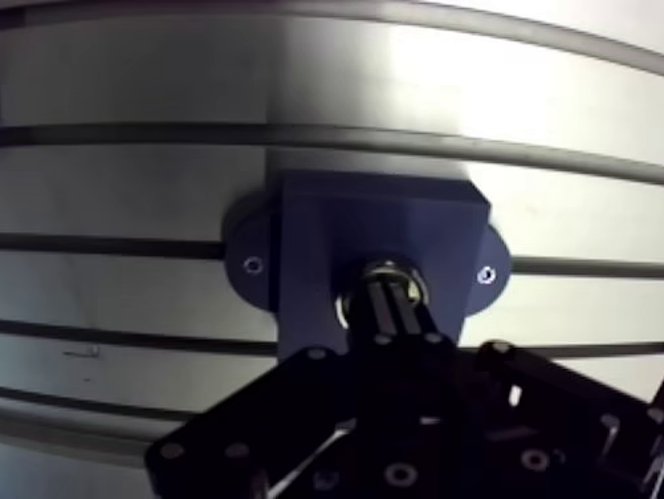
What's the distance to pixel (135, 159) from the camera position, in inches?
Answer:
7.3 in.
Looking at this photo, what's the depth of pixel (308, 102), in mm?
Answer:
181 mm.
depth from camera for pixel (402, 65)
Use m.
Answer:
0.176 m.
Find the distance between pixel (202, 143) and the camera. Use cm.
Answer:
18.6 cm.
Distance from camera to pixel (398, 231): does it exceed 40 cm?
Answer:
Nope.
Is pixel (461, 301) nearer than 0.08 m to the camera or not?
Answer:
Nope.
